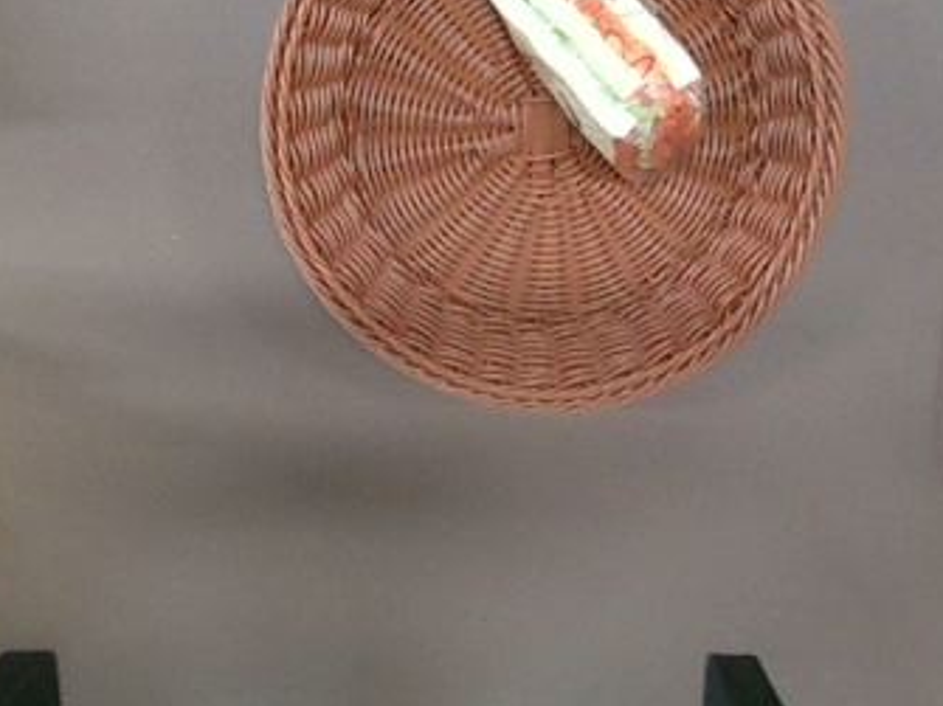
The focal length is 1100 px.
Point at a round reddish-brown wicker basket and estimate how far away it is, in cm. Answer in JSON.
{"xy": [454, 223], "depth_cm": 60.7}
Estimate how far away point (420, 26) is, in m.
0.58
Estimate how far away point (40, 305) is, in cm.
64.3
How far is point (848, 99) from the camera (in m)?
0.59
